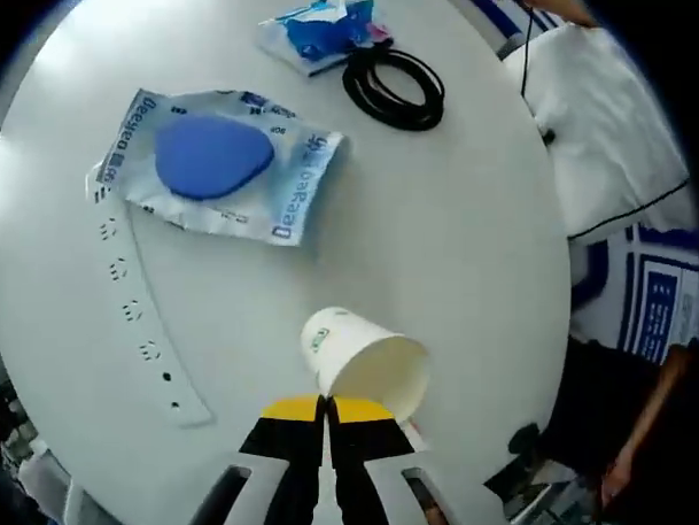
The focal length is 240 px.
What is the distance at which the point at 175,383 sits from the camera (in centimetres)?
19.2

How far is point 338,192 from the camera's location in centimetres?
20.5

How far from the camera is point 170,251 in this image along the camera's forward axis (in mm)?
182

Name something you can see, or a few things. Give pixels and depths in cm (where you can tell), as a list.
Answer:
- white perforated strip [138, 322]: 18.0 cm
- coiled black cable [394, 86]
- white round table [465, 253]: 23.2 cm
- blue tissue pack [318, 25]

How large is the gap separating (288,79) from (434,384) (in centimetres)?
36.0

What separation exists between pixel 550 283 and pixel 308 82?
1.309 feet

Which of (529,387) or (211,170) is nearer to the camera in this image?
(211,170)

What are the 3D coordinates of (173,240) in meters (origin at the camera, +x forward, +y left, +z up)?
(0.182, 0.161, 0.023)

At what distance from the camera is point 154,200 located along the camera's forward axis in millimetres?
169

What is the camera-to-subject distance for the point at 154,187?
0.558 ft

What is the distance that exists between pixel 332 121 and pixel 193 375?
28.6 centimetres

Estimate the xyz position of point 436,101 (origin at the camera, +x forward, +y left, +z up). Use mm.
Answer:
(205, -93, 171)

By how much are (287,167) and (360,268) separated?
0.351ft

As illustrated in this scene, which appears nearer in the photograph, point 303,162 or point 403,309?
point 303,162

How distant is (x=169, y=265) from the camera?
183mm

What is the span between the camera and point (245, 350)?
0.668 feet

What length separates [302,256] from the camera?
20.4 centimetres

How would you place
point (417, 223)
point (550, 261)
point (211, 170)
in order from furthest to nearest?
point (550, 261) > point (417, 223) > point (211, 170)
